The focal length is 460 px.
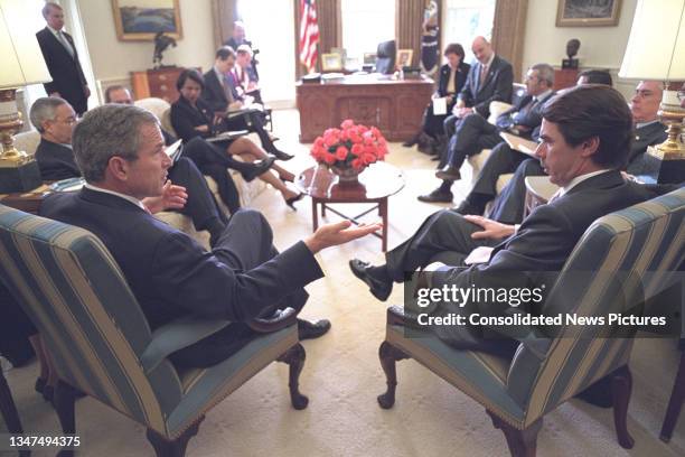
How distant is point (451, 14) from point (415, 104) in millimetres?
2527

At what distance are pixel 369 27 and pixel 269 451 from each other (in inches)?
296

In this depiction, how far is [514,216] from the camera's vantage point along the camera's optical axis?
8.39 ft

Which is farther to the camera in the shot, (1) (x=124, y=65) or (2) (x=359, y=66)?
(2) (x=359, y=66)

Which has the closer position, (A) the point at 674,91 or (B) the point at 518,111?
(A) the point at 674,91

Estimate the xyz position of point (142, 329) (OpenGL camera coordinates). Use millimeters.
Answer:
(-499, -253, -1153)

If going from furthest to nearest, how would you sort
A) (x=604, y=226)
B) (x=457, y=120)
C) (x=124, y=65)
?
(x=124, y=65) > (x=457, y=120) > (x=604, y=226)

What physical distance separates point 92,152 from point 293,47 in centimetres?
728

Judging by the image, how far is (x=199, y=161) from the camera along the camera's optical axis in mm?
3252

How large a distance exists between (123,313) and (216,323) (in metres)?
0.25

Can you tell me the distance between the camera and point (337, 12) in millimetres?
7555

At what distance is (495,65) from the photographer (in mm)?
4395

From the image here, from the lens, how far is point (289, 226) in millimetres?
3467

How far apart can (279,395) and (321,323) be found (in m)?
0.47

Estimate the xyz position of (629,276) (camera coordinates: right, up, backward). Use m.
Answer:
(0.67, -0.11, -1.08)

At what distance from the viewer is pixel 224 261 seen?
1567mm

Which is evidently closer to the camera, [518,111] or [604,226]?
[604,226]

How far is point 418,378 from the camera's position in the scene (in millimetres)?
1929

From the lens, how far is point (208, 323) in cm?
126

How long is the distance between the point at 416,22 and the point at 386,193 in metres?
5.59

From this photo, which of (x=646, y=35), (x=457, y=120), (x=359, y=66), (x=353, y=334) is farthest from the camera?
(x=359, y=66)

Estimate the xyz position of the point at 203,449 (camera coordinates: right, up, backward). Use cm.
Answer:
(-49, -77, -162)

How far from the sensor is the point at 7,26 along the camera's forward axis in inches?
67.2
